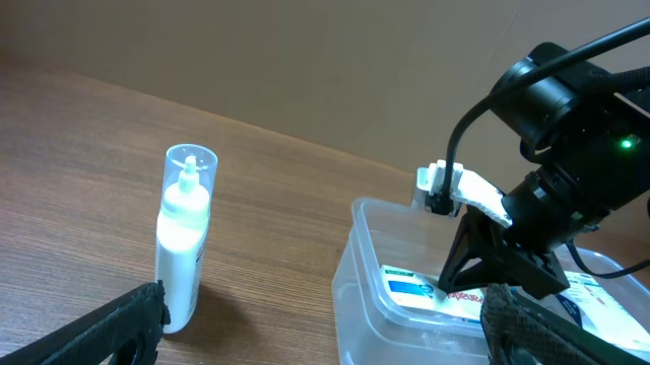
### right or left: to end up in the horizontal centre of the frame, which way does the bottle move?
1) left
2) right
2

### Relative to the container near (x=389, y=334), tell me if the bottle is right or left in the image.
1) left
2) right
1

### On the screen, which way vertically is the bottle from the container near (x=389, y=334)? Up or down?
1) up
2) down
1

